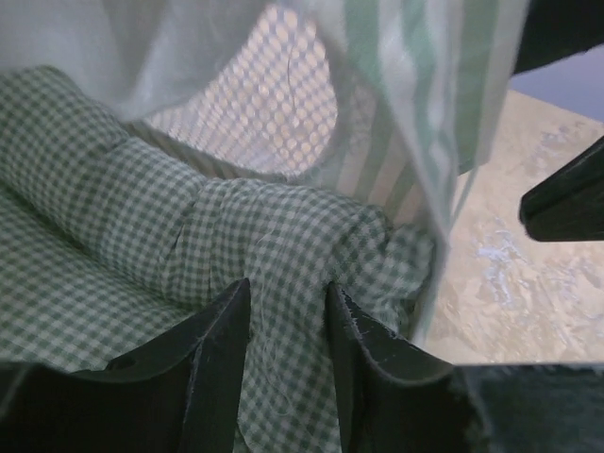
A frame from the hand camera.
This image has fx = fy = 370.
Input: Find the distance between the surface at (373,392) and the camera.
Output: Around 6.1 cm
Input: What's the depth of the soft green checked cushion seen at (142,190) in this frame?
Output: Around 19.3 cm
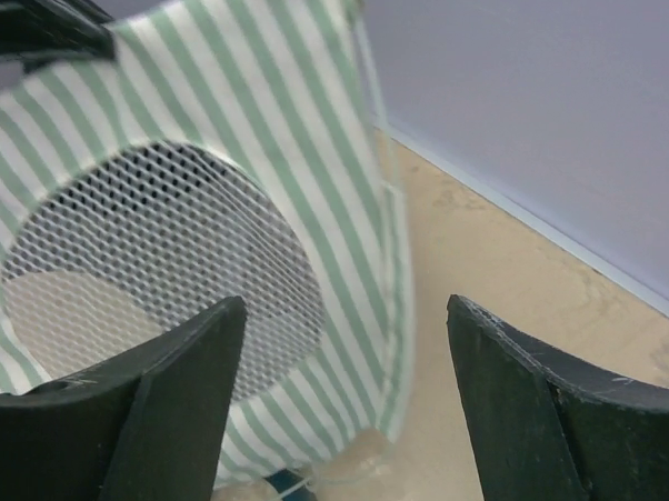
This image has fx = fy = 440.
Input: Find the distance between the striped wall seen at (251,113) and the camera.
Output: Around 22.2 cm
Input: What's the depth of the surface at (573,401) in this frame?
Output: Around 6.5 cm
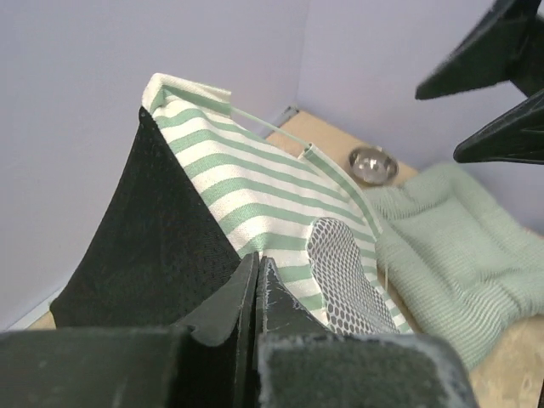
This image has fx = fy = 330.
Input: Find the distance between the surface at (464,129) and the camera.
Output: Around 70.8 cm
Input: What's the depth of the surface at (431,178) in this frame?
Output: Around 70.9 cm
